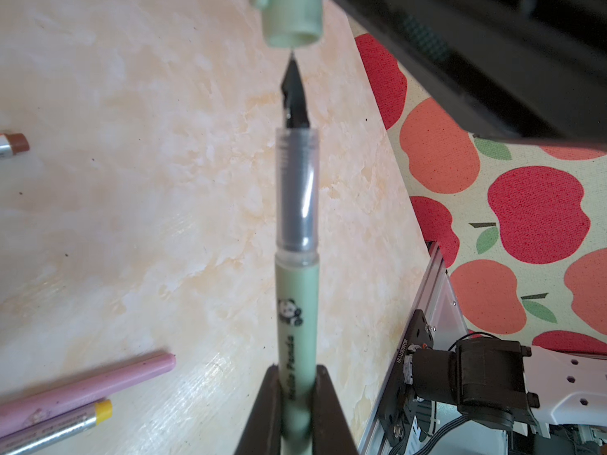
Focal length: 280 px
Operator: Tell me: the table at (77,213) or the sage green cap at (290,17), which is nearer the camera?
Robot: the sage green cap
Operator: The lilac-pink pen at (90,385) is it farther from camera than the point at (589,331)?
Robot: no
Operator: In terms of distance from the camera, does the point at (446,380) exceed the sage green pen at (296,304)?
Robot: yes
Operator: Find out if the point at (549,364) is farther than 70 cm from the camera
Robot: no
